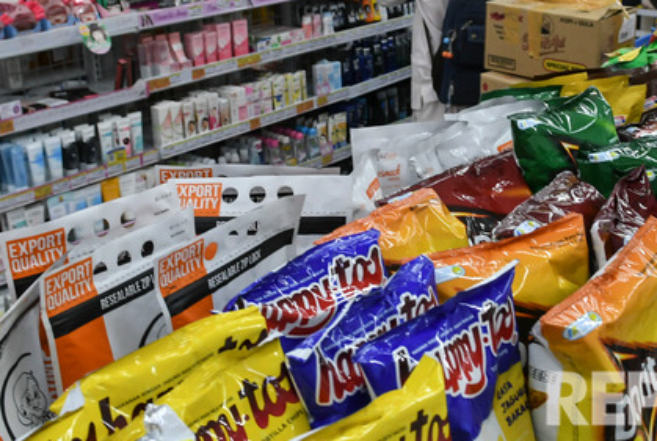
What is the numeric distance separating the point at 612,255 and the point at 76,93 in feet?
10.5

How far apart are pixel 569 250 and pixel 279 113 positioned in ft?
12.5

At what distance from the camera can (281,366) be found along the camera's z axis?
3.25ft

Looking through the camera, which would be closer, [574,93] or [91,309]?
[91,309]

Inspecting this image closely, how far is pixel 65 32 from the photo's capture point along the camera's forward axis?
3793 mm

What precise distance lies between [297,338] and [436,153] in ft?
2.61

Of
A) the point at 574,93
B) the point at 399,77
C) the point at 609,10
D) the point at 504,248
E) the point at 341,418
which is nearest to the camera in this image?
the point at 341,418

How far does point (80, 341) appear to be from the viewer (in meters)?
1.08

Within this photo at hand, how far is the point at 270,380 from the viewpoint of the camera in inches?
38.4

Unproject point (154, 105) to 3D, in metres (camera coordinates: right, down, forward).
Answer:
(-0.74, -0.50, 4.35)

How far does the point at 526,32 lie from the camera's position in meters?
2.67

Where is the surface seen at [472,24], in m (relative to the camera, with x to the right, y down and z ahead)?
(0.53, -0.73, 3.58)

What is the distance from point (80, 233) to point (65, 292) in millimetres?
222

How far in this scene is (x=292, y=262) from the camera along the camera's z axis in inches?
45.9

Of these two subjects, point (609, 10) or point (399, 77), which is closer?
point (609, 10)

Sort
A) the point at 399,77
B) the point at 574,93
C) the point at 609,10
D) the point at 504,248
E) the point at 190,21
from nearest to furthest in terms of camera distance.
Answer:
1. the point at 504,248
2. the point at 574,93
3. the point at 609,10
4. the point at 190,21
5. the point at 399,77

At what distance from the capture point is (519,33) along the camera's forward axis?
2.69m

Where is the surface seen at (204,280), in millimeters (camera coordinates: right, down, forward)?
(-145, 70, 1198)

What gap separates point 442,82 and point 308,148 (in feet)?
4.87

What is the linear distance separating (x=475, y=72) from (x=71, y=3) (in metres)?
1.58

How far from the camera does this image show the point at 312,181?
1.53 meters

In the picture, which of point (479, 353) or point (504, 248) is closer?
point (479, 353)

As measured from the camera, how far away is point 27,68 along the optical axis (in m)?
4.09
